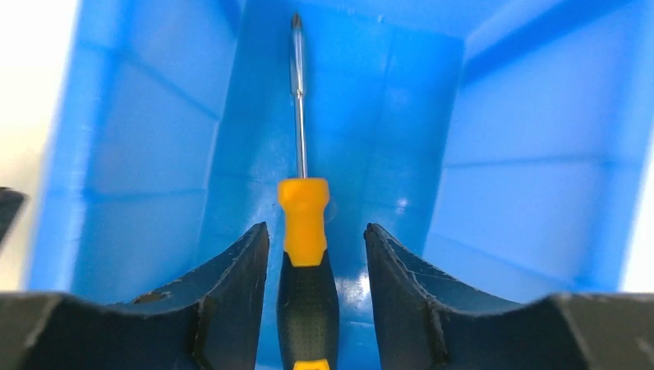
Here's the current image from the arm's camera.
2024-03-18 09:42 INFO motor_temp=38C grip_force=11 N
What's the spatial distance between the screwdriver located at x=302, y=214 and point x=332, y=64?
8.8 centimeters
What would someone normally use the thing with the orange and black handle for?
Turning screws
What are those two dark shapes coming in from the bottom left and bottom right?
Gripper fingers
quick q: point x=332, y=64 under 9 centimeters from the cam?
No
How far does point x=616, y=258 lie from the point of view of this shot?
10.2 centimeters
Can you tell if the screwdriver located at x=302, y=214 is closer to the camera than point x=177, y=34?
No
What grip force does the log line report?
11 N
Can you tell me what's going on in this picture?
A dark two-fingered gripper is reaching over a screwdriver with an orange and black handle that lies in a blue bin.
